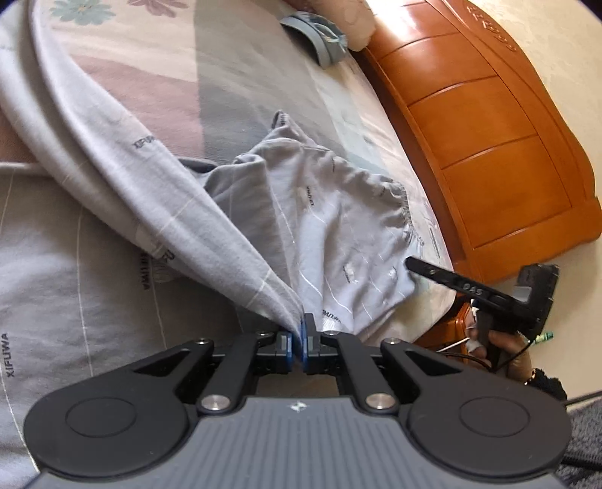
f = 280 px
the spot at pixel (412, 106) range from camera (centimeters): 79
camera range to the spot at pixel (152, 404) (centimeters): 5
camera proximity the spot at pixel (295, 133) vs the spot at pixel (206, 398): spot at pixel (206, 398)
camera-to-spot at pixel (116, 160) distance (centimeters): 10
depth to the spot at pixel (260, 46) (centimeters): 32
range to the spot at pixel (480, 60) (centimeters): 66
